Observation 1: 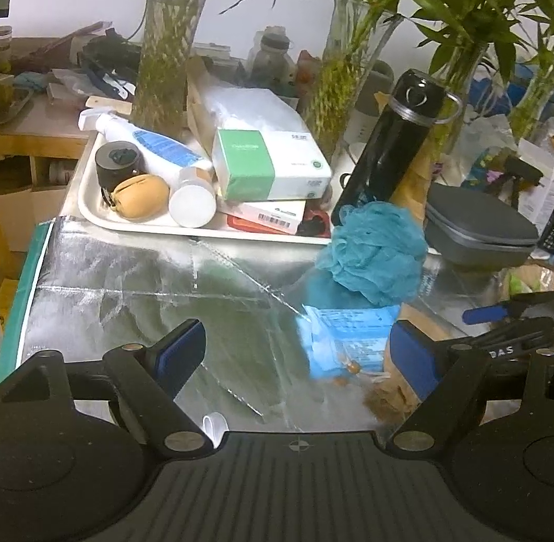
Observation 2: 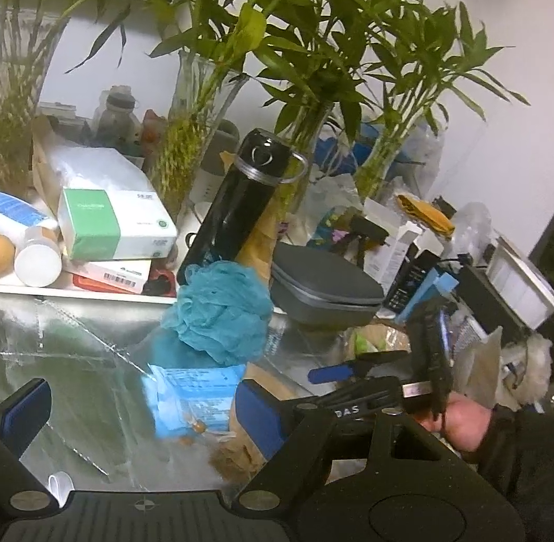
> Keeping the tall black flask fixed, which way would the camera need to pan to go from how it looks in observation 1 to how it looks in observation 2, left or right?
right
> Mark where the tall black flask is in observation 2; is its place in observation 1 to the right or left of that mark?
right
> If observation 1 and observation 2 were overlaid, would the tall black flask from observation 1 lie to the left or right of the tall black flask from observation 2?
right
